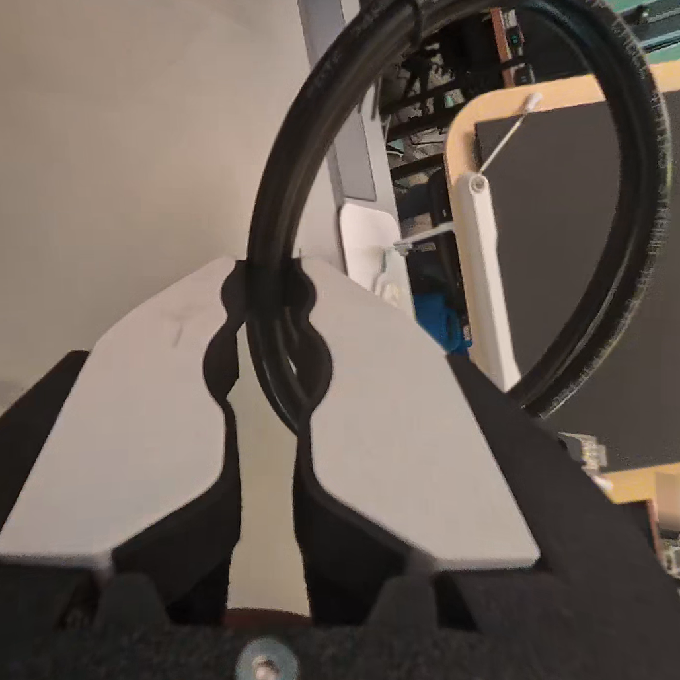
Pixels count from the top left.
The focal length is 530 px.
What's the straight distance from the spot at <579, 67> over to the spot at <179, 499>?
[A] 100.8 cm [B] 209.5 cm
B

For this image, determine the depth of the spot at <349, 505>.
[A] 3.3 cm [B] 7.1 cm [C] 1.5 cm [D] 0.7 cm
B

Check whether the distance from the camera to the spot at <579, 67> is below 100 cm.
[A] Yes [B] No
B

For this image, is the spot at <179, 499> less than 17 cm away from the camera?
[A] No [B] Yes
B

